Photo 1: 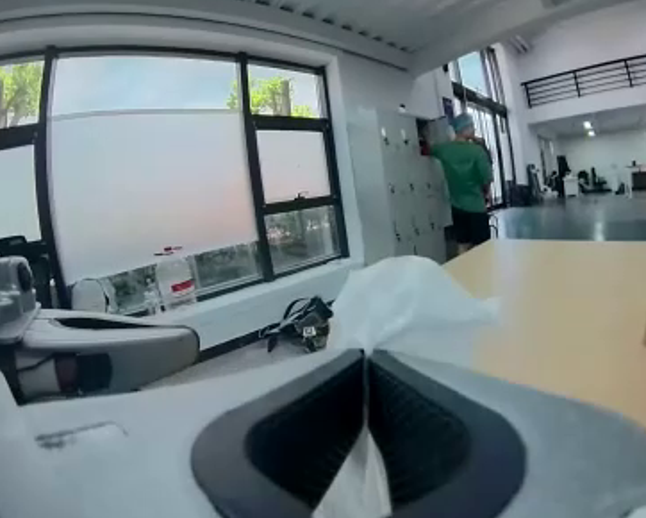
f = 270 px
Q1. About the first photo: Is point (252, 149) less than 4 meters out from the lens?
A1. yes

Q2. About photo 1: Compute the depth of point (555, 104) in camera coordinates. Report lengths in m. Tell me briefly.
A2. Around 3.22 meters.

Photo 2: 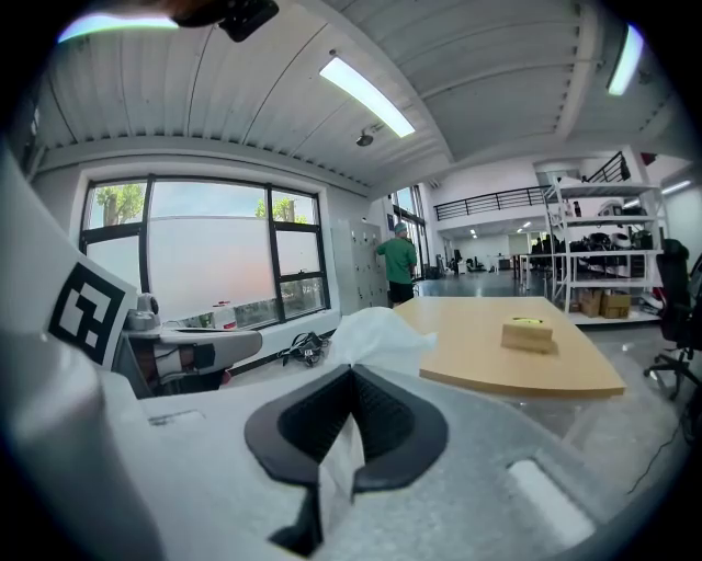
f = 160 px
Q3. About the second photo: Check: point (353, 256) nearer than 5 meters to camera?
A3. yes

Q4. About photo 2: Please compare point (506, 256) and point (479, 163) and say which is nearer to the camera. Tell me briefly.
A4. Point (479, 163) is closest.

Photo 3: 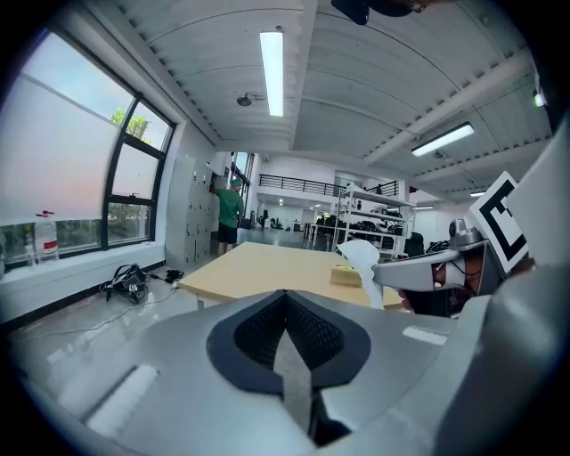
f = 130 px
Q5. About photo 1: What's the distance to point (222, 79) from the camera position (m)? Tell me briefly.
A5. The camera is 2.04 meters from point (222, 79).

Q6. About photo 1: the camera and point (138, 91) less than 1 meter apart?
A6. no

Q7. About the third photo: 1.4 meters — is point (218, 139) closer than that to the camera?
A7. no

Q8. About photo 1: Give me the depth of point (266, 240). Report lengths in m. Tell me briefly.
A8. Point (266, 240) sits about 2.45 meters away.

